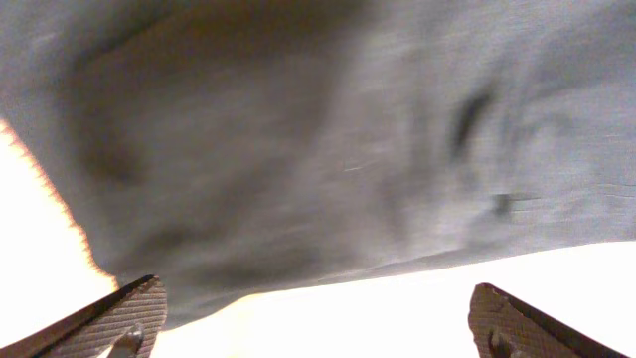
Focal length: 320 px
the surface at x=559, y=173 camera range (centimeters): 17.2
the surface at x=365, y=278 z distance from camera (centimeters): 21.2
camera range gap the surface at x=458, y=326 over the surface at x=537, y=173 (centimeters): 7.9
